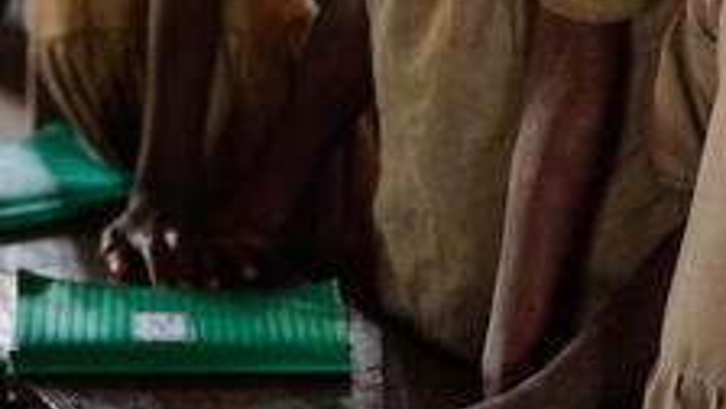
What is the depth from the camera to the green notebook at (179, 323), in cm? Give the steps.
Opposite edges: (10, 325), (350, 338)
Actual size across the view ≈ 25.2 cm
Size in pixels = √((350 − 10)² + (338 − 325)²) = 340 px
Focal length ≈ 2270 px
Distance from the camera = focal length × actual size ÷ size in pixels = 2270 × 25.2 ÷ 340 = 168.2 cm
